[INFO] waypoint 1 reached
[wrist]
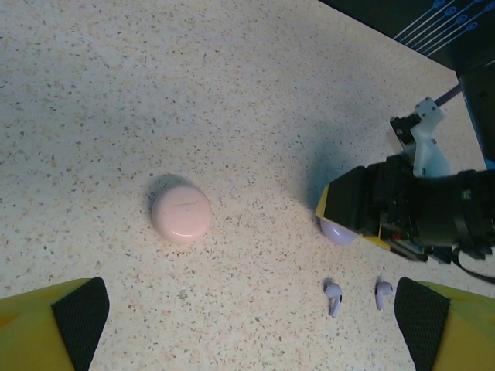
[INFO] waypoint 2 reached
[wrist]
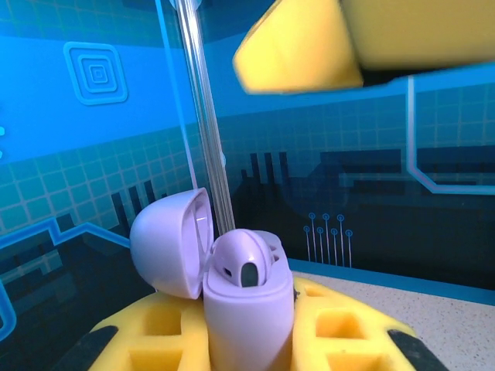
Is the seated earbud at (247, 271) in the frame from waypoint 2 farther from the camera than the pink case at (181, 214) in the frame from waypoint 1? No
